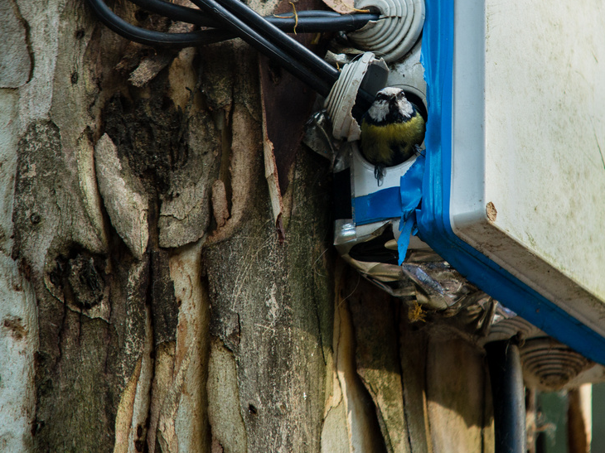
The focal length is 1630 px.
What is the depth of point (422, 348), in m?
0.688
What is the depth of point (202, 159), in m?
0.632
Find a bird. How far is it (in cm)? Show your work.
Position in the image: (391, 128)
Edges: (380, 168), (400, 89)
Span in pixels = sqrt((400 - 380)^2 + (168 - 89)^2) = 81 px
Actual span ≈ 3.2 cm
Depth = focal length * actual span / span in pixels = 1630 * 3.2 / 81 = 64.4 cm
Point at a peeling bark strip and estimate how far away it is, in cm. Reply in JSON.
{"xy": [277, 343], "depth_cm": 62.8}
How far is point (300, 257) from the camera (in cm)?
64.2
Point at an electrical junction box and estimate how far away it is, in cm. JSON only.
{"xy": [528, 139], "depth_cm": 63.9}
